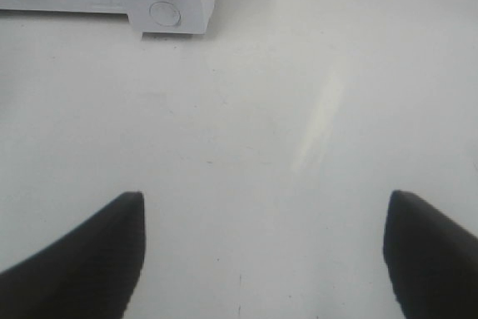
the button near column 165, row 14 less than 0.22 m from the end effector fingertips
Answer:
No.
